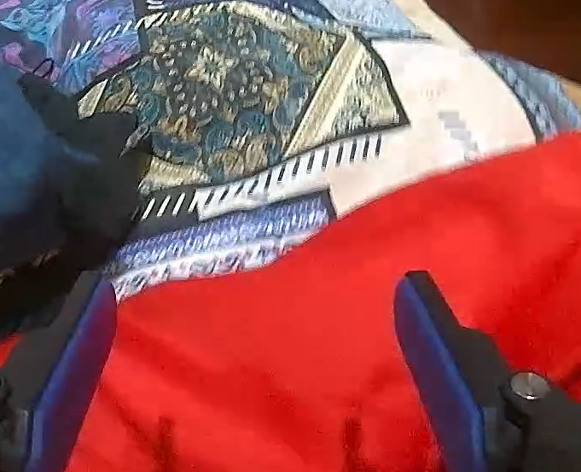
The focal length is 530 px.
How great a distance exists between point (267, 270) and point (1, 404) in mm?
209

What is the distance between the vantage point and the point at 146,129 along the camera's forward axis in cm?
34.6

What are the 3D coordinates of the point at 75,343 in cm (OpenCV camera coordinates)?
(-3.8, 2.1, 8.8)

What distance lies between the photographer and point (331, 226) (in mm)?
292

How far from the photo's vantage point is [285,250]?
0.30 m

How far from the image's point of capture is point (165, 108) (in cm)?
35.5

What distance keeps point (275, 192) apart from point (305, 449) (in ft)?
0.55

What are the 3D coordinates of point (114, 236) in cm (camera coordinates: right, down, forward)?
(-10.4, 0.2, 30.2)

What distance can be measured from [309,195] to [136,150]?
116 millimetres

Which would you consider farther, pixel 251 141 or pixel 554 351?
pixel 251 141

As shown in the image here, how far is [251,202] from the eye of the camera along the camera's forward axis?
32.5cm

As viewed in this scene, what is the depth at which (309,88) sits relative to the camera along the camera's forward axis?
358 mm

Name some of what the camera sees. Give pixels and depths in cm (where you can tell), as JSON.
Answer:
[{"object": "patchwork cover", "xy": [255, 43], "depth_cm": 37.0}, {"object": "large red garment", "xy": [339, 352]}]

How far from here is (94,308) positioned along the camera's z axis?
101mm

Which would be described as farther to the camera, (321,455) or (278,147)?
(278,147)

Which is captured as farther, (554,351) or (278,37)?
(278,37)

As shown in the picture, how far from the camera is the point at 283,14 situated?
428 mm

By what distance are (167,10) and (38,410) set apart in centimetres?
39.3
